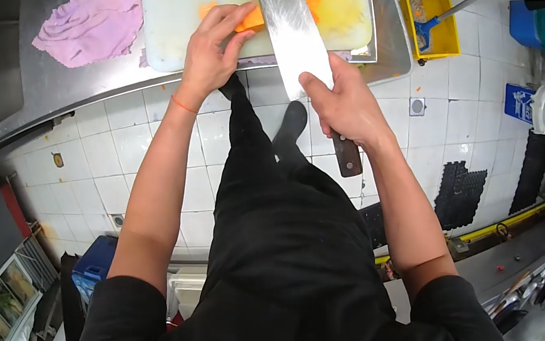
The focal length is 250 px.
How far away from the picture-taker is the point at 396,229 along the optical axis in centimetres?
32.4

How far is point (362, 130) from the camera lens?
0.917ft

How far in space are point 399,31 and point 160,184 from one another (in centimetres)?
86.6

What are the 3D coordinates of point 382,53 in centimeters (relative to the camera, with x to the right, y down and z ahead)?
(45.0, -48.0, 86.3)

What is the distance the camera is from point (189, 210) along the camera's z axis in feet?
5.11

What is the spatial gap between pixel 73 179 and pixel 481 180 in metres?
3.19

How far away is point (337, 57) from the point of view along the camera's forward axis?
0.29m

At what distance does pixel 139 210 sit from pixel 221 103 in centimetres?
103.7

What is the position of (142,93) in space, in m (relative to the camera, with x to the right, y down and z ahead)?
(-0.716, -0.419, 1.177)

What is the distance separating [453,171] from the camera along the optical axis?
1404 millimetres

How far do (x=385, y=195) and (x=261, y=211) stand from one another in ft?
0.71

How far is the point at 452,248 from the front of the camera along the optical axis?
1.41 metres

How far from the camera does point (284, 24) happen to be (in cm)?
29.6

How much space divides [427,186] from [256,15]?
1.60 metres

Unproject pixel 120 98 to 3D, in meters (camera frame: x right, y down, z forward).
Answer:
(-0.882, -0.410, 1.195)

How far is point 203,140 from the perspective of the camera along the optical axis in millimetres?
1340

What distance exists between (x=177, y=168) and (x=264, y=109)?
940mm

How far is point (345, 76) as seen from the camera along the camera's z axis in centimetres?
27.8
